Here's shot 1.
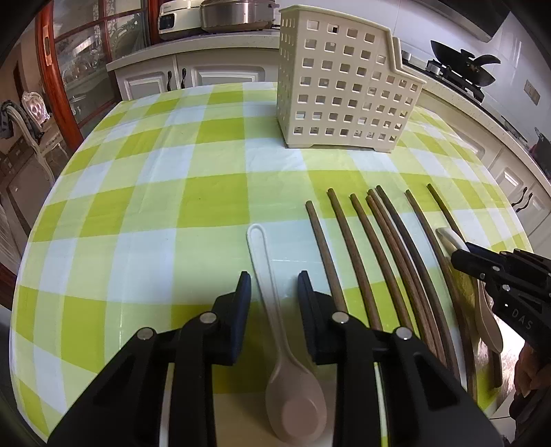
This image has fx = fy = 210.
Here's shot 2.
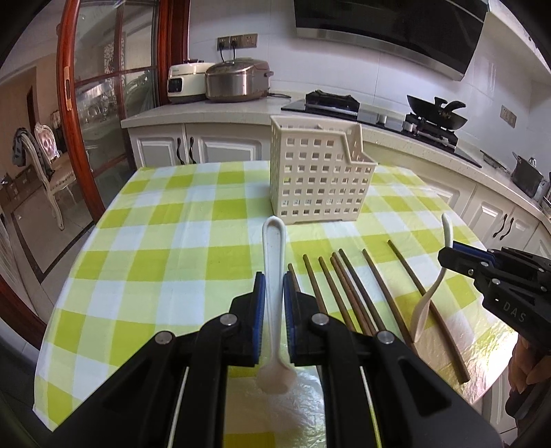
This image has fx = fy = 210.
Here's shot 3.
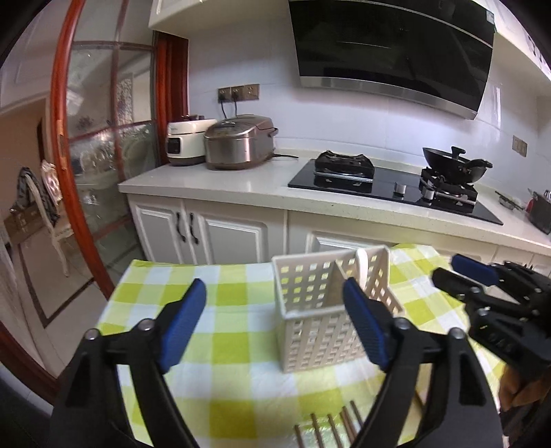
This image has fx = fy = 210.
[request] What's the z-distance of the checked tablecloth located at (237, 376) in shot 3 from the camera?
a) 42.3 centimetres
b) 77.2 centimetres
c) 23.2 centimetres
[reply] c
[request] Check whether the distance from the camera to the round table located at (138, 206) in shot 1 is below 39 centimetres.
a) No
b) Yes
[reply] b
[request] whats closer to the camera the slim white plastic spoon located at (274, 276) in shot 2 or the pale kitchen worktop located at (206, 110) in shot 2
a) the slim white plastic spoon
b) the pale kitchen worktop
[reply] a
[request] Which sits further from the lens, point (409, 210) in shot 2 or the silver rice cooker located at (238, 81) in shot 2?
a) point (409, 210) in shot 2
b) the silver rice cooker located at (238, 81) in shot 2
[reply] b
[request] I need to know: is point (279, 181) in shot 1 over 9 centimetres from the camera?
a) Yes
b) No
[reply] a
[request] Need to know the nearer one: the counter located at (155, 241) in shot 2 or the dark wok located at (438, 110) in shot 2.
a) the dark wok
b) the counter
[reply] b
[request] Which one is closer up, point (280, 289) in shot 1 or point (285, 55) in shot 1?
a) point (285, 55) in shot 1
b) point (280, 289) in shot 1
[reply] b
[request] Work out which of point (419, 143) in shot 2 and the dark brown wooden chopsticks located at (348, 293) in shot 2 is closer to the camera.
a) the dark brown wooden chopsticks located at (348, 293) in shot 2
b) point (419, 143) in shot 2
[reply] a
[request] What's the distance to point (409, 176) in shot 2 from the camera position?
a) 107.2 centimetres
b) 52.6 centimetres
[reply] b
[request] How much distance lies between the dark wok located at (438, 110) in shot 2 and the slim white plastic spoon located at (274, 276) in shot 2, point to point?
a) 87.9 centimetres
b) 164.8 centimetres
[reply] a
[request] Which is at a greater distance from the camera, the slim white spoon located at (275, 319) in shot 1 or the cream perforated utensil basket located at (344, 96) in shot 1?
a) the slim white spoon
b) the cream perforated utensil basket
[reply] b
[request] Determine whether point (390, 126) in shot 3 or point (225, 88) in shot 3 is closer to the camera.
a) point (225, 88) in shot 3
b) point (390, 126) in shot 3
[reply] b
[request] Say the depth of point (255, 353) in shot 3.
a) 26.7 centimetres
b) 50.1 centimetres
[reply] a
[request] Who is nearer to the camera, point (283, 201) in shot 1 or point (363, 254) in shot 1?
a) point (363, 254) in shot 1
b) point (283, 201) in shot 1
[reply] a
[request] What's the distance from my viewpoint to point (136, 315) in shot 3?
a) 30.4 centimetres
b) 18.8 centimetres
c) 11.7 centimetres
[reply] a
